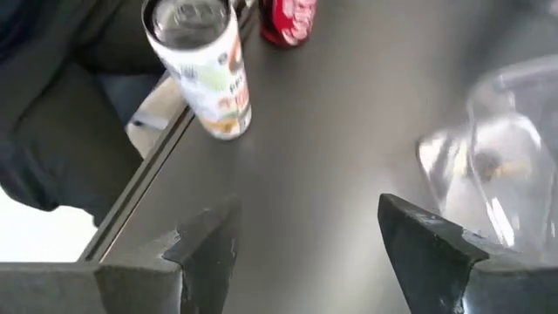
Query: If two balls were rolled at equal speed straight from the camera, one to the red can at (288, 17) and one to the pale can at (202, 68), which object would be hit later, the red can at (288, 17) or the pale can at (202, 68)?
Result: The red can
Query: If the gripper were lined up over the red can at (288, 17) but meant to reach the pale can at (202, 68), which way should it shift in the image, left or right?
Result: Left
Query: Were this image turned on its side counterclockwise, would the red can at (288, 17) be shown above or below the pale can at (202, 68)?
Result: Above
Query: A laser rangefinder at the camera fires one pulse that strikes both the pale can at (202, 68) and the red can at (288, 17). Does the reflection off the pale can at (202, 68) come back later?
Result: No
